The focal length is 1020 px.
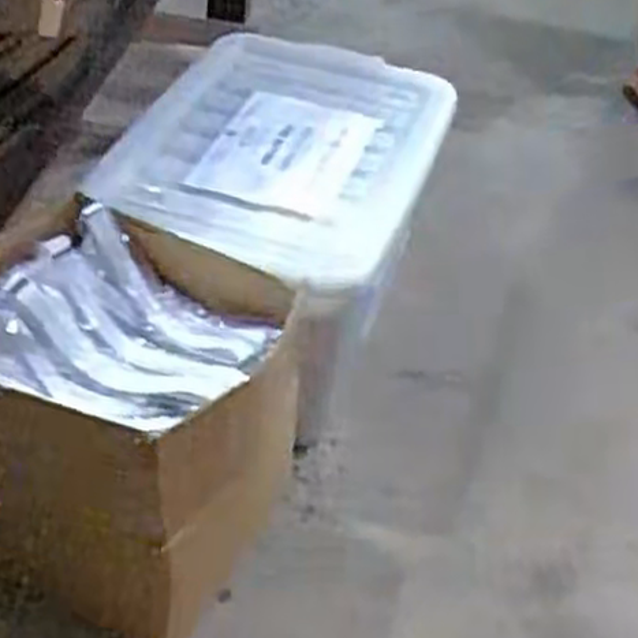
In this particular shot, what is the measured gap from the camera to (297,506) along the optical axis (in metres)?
1.476

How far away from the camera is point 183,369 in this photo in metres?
1.186

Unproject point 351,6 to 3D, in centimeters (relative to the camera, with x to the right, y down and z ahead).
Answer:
(8.7, -83.6, 271.7)

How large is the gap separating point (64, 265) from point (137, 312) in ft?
0.349

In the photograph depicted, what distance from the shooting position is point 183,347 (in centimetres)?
123.0

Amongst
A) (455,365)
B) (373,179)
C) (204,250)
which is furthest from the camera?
(455,365)

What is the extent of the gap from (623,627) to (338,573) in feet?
1.285

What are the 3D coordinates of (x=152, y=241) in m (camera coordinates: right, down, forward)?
(-0.210, -0.098, 1.284)

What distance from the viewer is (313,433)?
143.8 centimetres

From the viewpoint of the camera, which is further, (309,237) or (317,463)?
(317,463)

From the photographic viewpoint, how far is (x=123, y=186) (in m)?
1.368

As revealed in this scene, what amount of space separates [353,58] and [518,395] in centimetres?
59.6

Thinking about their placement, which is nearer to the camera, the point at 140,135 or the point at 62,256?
the point at 62,256

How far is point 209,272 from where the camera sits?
127.8 centimetres

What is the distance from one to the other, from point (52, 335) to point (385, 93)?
2.196 feet

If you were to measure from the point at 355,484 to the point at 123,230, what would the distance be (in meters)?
0.493

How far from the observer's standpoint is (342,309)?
1.299m

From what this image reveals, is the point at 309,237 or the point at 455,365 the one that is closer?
the point at 309,237

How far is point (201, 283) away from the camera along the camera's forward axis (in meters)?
1.280

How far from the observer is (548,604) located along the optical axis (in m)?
1.358

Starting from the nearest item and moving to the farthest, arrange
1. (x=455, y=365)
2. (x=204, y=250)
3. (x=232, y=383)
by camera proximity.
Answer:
(x=232, y=383) → (x=204, y=250) → (x=455, y=365)

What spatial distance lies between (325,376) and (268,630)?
0.334 m

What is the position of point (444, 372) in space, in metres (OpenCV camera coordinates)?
(0.199, 0.084, 1.625)
